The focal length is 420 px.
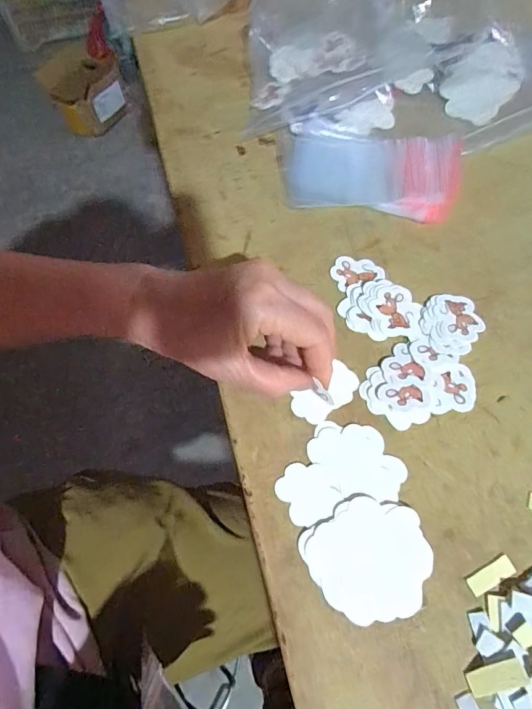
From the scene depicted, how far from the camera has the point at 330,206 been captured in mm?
368

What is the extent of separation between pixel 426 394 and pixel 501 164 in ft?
0.806

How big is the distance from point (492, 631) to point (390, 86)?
0.468 meters

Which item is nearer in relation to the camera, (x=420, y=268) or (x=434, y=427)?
(x=434, y=427)

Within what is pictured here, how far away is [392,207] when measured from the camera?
0.355 metres

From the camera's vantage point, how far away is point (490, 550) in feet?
0.813

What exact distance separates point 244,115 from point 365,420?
1.124ft

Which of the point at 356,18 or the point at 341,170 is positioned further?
the point at 356,18

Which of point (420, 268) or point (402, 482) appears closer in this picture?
point (402, 482)

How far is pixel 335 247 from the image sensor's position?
1.155ft

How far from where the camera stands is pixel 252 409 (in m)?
0.293

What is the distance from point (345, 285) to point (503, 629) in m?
0.236

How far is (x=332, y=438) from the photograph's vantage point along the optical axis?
0.922 feet

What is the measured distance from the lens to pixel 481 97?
16.21 inches

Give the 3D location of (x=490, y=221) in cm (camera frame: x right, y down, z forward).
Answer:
(19.1, -11.4, 35.3)

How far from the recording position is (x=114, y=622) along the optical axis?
34.2cm

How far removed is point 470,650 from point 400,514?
0.073 metres

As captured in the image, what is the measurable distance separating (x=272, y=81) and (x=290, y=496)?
1.390 ft

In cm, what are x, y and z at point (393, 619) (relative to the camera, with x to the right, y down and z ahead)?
(7.0, 14.5, 23.4)

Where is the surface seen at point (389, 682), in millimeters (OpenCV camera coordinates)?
(65, 171, 225)

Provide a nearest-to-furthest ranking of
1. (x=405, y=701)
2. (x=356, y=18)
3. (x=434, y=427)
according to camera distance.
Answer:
(x=405, y=701)
(x=434, y=427)
(x=356, y=18)

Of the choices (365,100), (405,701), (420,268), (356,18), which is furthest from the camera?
(356,18)

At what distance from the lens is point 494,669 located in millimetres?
219
